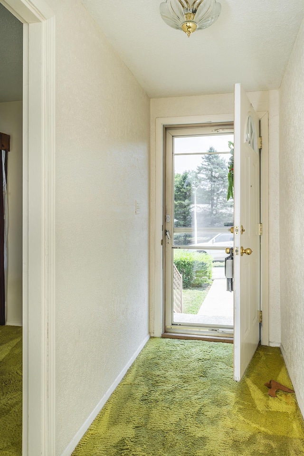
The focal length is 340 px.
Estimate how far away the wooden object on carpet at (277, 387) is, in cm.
221.5
